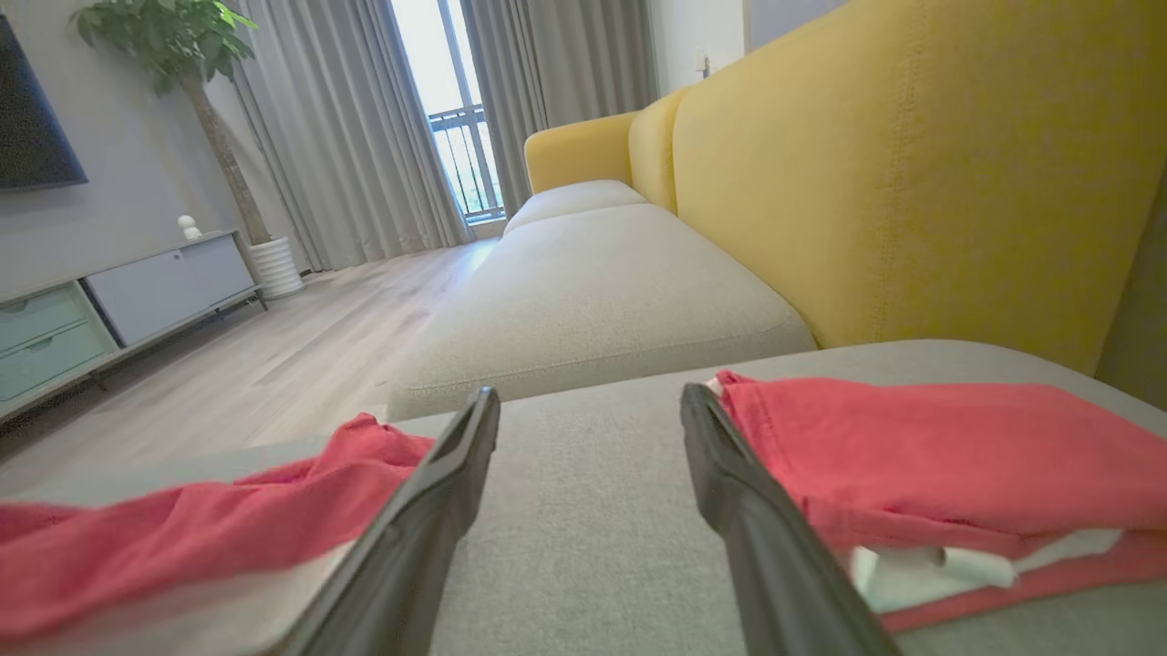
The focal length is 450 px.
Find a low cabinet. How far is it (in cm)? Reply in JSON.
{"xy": [118, 300], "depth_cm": 183.4}
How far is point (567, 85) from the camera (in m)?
3.187
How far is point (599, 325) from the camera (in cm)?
57.5
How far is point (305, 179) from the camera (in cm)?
340.2
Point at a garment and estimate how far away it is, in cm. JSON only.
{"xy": [181, 529], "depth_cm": 22.6}
